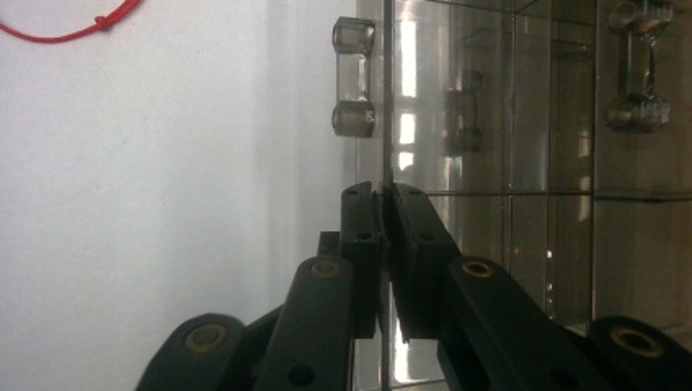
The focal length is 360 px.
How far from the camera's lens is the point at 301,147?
153 mm

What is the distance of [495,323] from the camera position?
56 mm

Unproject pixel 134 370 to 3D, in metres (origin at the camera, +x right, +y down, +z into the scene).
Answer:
(-0.081, 0.067, 0.135)

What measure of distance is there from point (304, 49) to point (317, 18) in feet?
0.050

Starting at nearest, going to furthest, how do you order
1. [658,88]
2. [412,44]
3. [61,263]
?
[658,88], [61,263], [412,44]

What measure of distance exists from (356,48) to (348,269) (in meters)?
0.056

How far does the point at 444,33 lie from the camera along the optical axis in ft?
0.525

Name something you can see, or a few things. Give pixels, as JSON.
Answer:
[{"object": "clear handle", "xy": [354, 77]}]

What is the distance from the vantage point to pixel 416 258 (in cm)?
7.3

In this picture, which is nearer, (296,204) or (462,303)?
(462,303)

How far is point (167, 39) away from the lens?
0.135 metres

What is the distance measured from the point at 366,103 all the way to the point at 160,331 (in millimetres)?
119

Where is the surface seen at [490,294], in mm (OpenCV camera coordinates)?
(26, 18, 63)

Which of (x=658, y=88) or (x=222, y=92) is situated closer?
(x=658, y=88)

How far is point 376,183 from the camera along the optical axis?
4.09 inches

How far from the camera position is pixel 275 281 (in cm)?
15.1

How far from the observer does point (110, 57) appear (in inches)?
5.08

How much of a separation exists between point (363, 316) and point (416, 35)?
131 millimetres
